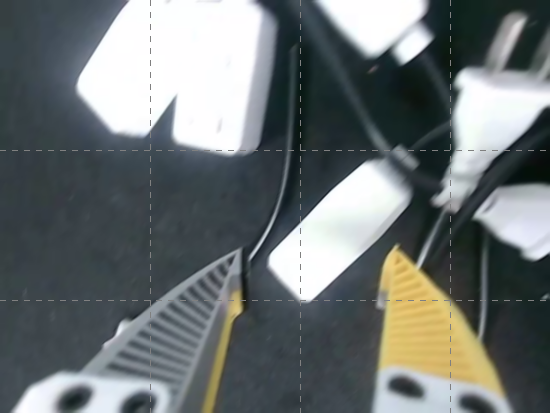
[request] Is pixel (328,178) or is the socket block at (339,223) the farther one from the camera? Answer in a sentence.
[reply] Ranking pixel (328,178) and the socket block at (339,223) by depth, the farther comes out as pixel (328,178).
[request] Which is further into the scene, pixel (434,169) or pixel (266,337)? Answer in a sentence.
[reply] Of pixel (434,169) and pixel (266,337), the one with the larger depth is pixel (266,337).
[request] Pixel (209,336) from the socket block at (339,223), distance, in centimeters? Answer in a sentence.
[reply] As the crow flies, pixel (209,336) to the socket block at (339,223) is 5.5 centimeters.
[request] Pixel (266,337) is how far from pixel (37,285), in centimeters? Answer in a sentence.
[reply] Measured point to point, pixel (37,285) and pixel (266,337) are 13.9 centimeters apart.
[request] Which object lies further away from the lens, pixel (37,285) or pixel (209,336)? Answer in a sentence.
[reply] Between pixel (209,336) and pixel (37,285), the one that lies farther from the camera is pixel (37,285).
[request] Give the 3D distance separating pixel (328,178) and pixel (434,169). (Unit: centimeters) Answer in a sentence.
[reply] Measured in 3D, the distance from pixel (328,178) to pixel (434,169) is 3.7 centimeters.
